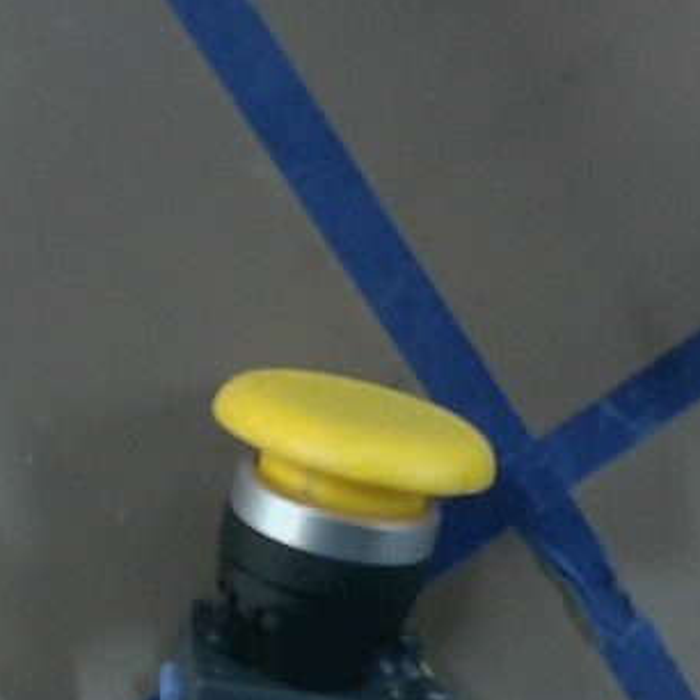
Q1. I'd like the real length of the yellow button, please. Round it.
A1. about 0.04 meters

